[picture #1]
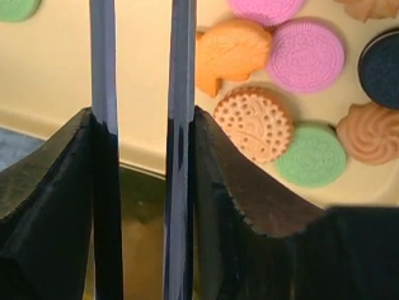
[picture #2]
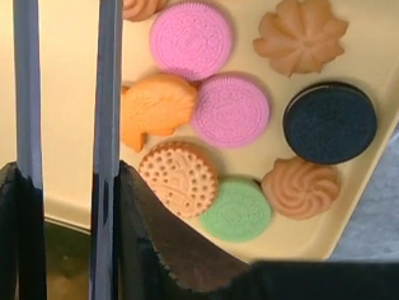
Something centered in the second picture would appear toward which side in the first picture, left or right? Right.
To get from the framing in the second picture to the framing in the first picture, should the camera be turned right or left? Left.
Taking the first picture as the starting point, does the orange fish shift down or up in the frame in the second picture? Down.
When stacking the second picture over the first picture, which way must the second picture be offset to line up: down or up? Up.
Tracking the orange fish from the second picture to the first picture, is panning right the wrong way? No.
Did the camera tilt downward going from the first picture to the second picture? No.
